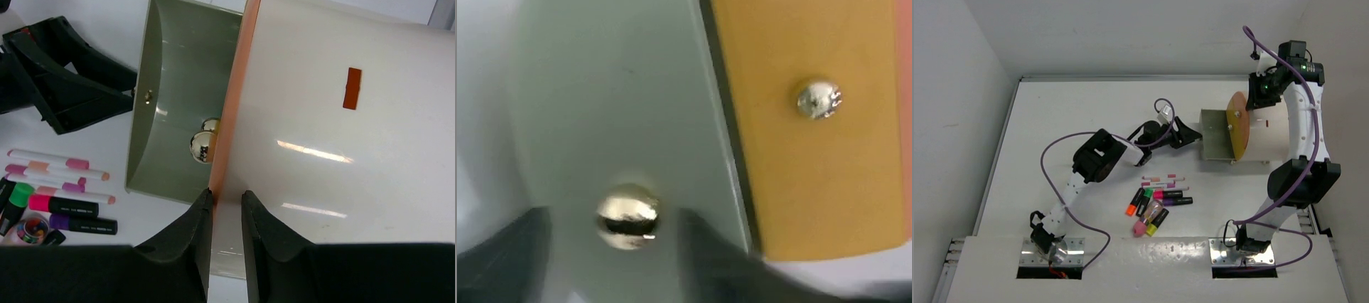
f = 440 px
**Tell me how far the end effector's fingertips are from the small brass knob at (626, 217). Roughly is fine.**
8 mm.

